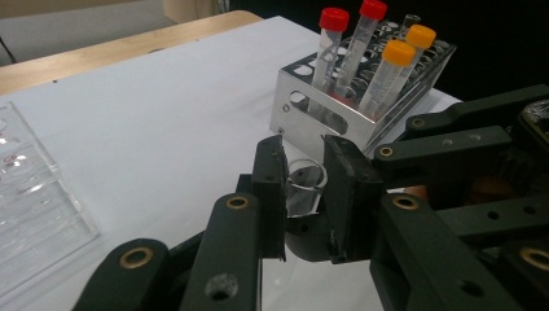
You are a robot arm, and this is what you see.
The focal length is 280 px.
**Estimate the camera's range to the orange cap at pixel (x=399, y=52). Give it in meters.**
0.197

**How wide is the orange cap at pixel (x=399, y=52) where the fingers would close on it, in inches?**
0.8

